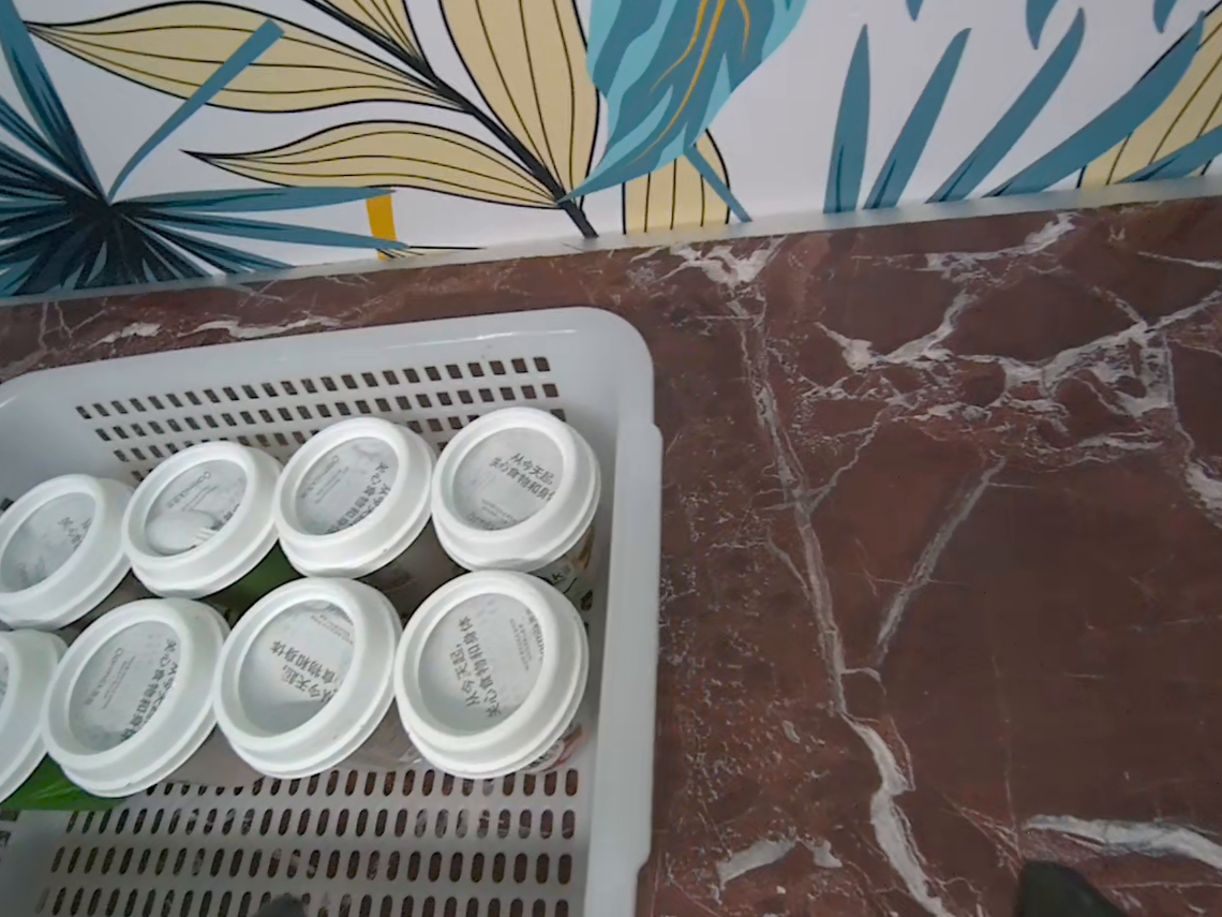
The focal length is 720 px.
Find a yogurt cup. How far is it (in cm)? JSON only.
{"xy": [357, 479], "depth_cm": 32.6}
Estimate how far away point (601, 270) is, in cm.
47.8
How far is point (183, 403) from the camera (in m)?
0.355
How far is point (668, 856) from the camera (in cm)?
29.8
